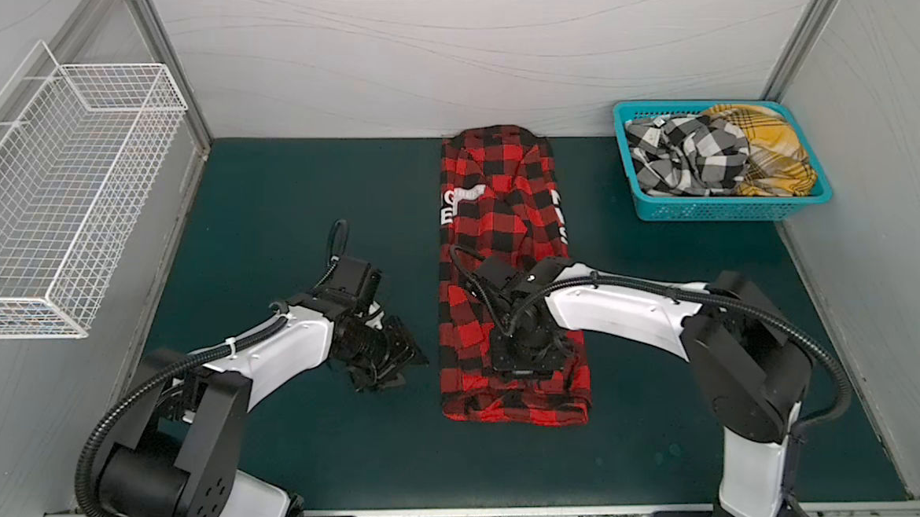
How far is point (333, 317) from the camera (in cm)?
65.4
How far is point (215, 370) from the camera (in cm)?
48.2
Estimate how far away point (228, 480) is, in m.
0.471
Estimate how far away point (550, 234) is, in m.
1.070
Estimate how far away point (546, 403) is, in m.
0.868
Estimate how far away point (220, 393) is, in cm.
45.5
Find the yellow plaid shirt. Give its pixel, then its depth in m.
(778, 163), 1.052 m
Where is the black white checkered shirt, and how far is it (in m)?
(682, 153), 1.115 m
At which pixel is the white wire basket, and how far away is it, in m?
(38, 227), 0.700 m
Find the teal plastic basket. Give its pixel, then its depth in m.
(625, 111), 1.171 m
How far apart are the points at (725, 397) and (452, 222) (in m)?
0.645
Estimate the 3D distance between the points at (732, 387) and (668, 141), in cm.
72.9
